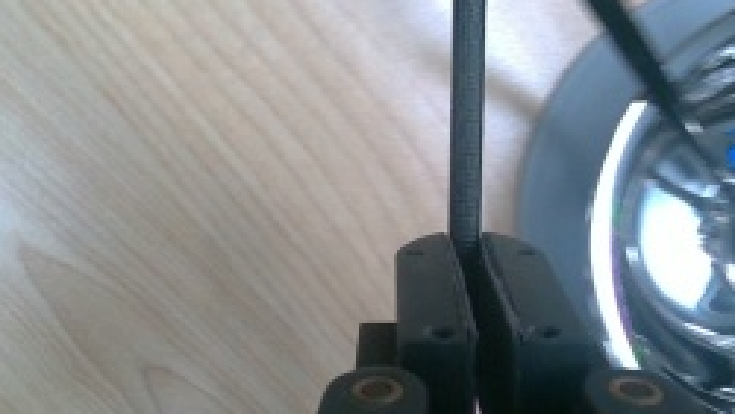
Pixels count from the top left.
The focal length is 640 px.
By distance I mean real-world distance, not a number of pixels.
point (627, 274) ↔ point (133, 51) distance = 17.9 centimeters.
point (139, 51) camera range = 21.3 centimeters.
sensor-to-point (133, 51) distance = 21.3 centimeters.
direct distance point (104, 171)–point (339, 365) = 10.1 centimeters.
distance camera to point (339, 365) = 22.0 centimeters.
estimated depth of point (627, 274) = 21.1 centimeters.
